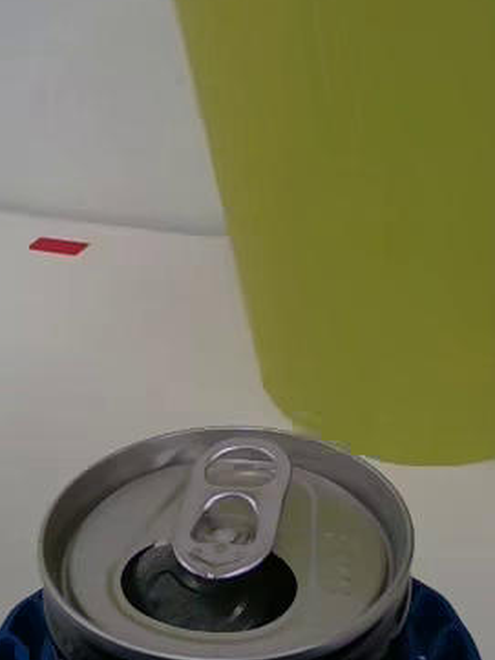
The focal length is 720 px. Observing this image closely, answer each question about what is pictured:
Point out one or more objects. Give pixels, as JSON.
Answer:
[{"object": "can", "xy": [227, 598]}]

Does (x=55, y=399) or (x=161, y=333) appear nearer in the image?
(x=55, y=399)

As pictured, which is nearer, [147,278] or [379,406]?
[379,406]

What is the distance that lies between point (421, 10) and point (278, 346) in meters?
0.150

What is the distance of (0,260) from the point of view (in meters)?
0.500

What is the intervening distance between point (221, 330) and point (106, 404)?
0.267 ft

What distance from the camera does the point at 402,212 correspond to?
23.0 centimetres

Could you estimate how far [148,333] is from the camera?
405 mm

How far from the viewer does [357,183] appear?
0.750 ft

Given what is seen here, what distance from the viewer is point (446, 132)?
211 millimetres

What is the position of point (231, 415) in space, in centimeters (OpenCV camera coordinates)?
(-0.8, 4.1, 34.0)

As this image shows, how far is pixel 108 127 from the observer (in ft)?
1.579

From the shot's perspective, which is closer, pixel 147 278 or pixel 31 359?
pixel 31 359

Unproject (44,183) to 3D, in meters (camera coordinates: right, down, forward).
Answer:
(-0.151, -0.109, 0.534)

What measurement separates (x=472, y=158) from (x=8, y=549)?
22.4cm

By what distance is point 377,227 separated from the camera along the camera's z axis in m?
0.236

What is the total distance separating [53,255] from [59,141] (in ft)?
0.263

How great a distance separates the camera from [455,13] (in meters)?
0.189
